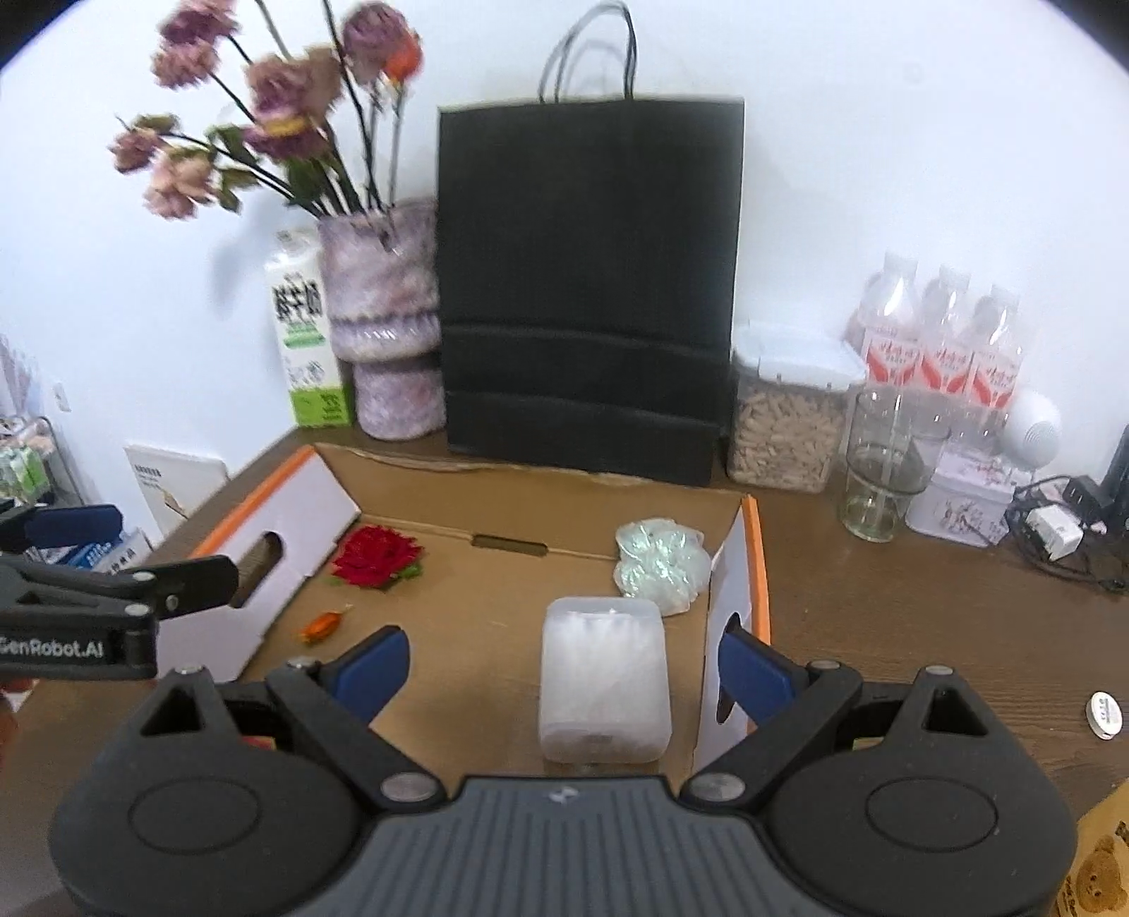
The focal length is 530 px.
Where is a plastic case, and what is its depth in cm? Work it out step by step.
Pixel: (604, 690)
Opposite edges: (540, 681), (668, 681)
Apparent span = 668 - 540 = 128 px
Real span: about 6.4 cm
Depth = focal length * real span / apparent span = 530 * 6.4 / 128 = 26.5 cm
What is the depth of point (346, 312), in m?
0.439
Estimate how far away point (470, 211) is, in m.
0.380
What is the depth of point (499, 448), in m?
0.498
